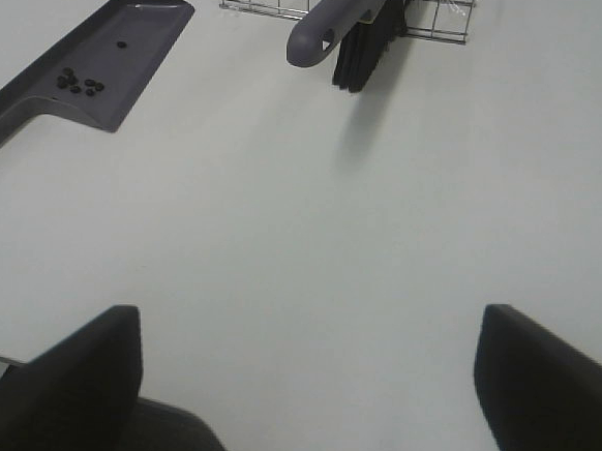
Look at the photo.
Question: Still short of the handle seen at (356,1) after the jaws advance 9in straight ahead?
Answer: yes

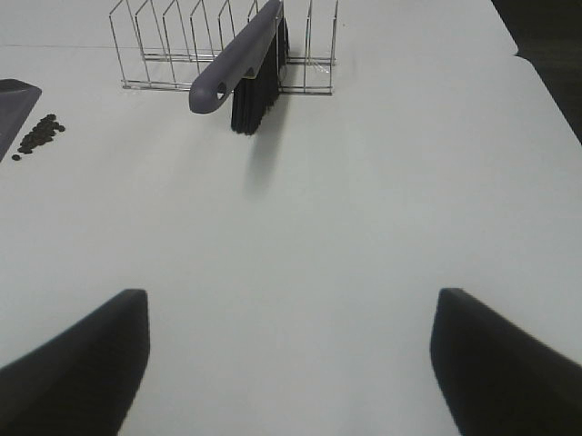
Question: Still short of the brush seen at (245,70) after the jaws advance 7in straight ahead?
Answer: yes

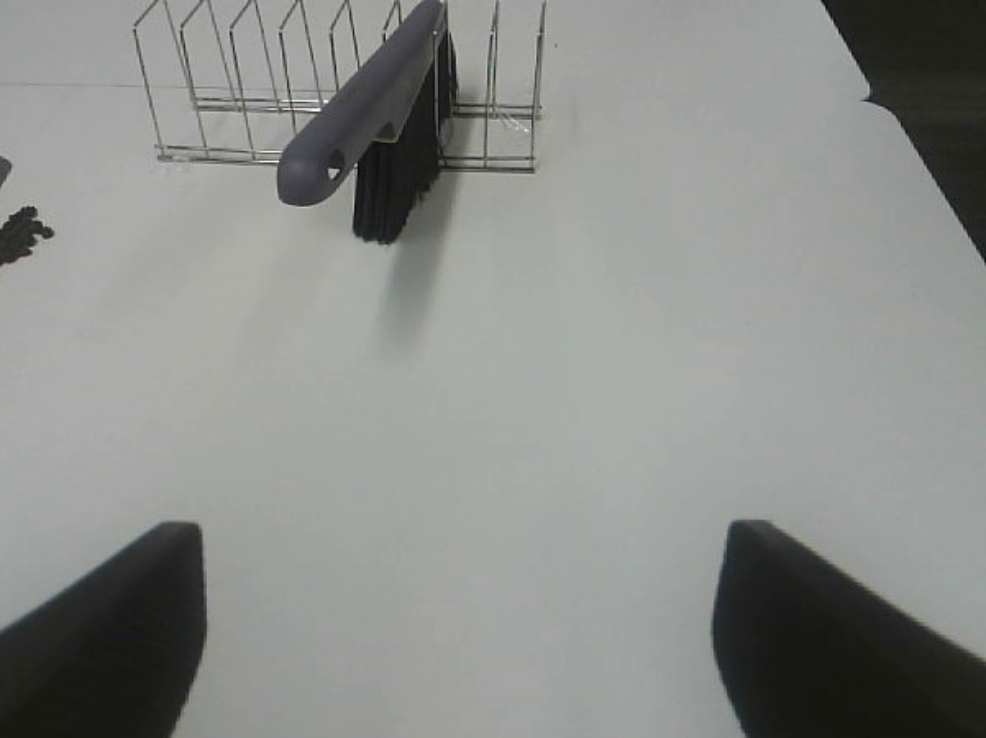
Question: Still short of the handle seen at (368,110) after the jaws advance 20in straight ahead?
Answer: no

